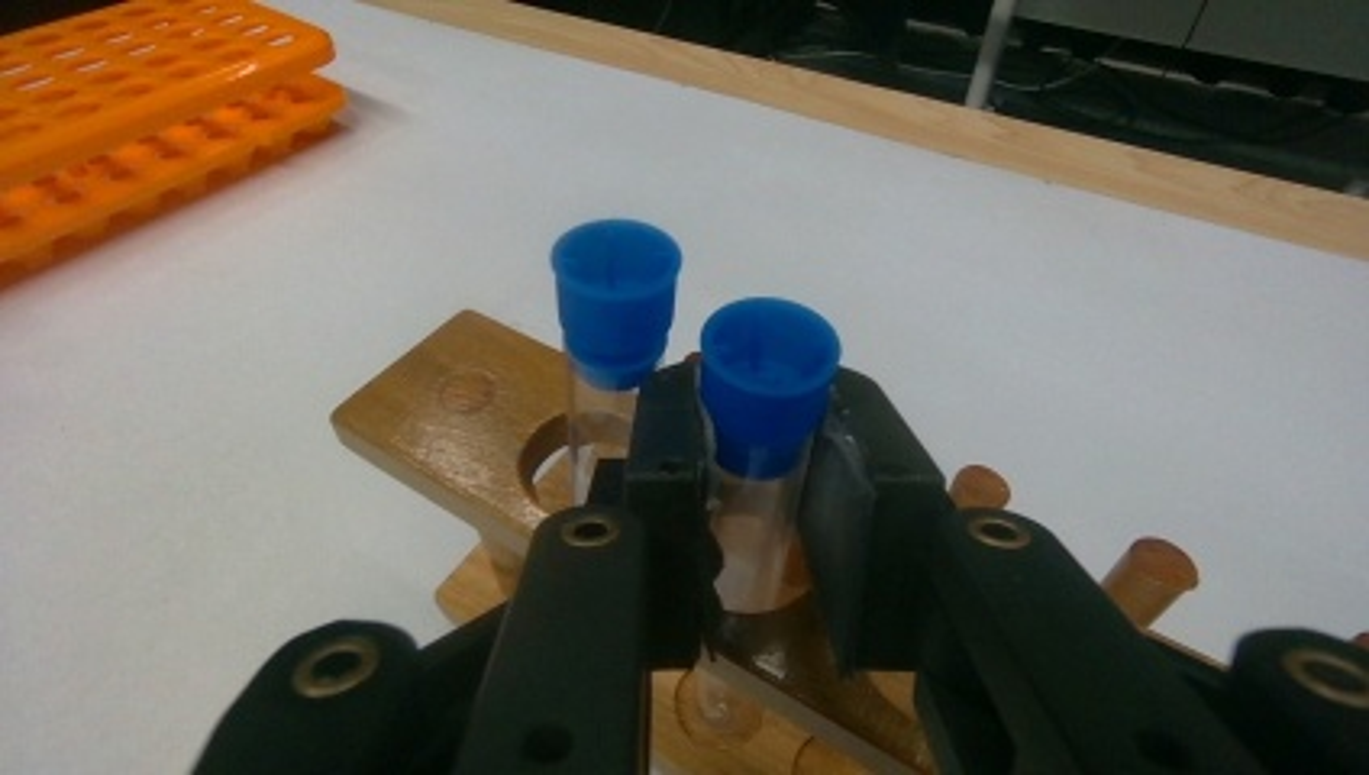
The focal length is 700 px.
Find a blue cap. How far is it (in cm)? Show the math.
Location: (615, 256)
Endpoints: (616, 221), (616, 389)
Span in the image = 389 - 221 = 168 px
Actual span ≈ 1.9 cm
Distance from the camera = focal length × actual span / span in the image = 700 × 1.9 / 168 = 7.9 cm
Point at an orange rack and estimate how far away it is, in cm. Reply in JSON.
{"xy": [163, 92], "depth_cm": 29.5}
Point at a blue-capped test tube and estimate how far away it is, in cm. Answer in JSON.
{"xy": [773, 347], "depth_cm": 8.3}
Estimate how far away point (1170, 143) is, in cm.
156.7
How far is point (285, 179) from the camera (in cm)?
33.9
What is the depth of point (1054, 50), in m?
1.85
